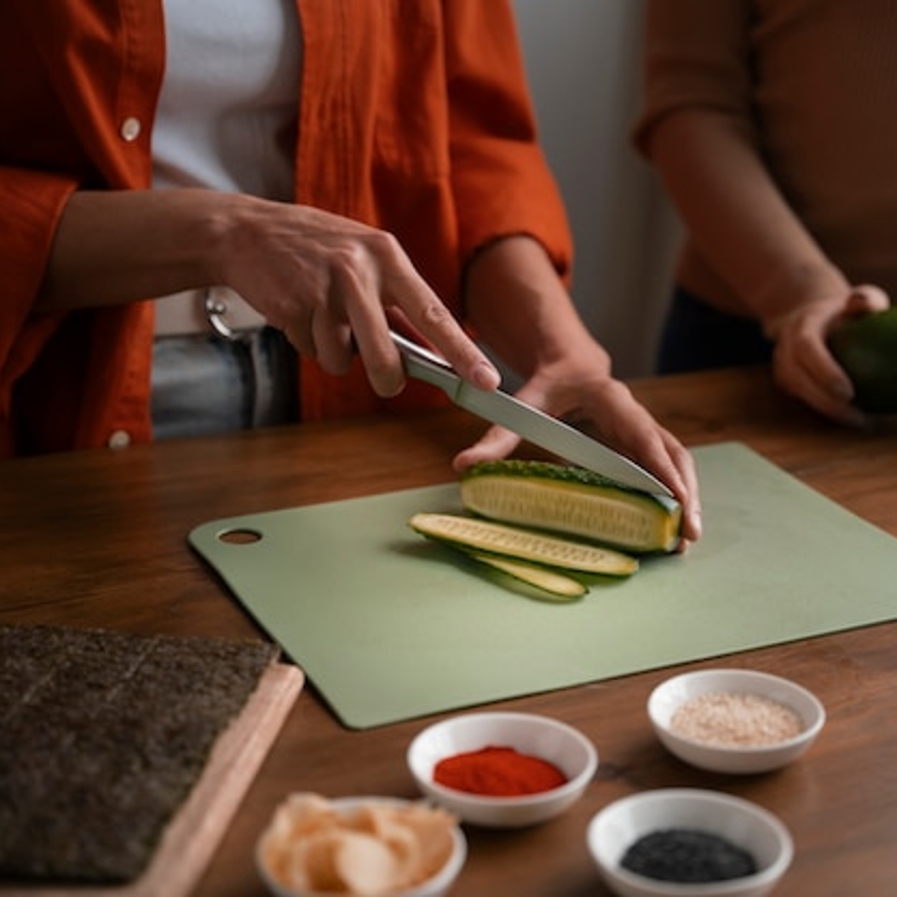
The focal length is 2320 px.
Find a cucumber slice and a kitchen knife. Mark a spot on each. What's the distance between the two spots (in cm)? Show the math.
Cucumber slice: pixel (523, 545), depth: about 124.3 cm
Kitchen knife: pixel (525, 420), depth: about 127.1 cm
Offset across the image: about 6.7 cm
Depth offset = 127.1 - 124.3 = 2.8 cm
Distance = sqrt(offset across the image^2 + depth offset^2) = sqrt(6.7^2 + 2.8^2) = 7.3 cm
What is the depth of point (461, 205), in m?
1.51
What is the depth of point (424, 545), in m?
1.26
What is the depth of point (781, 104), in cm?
173.3
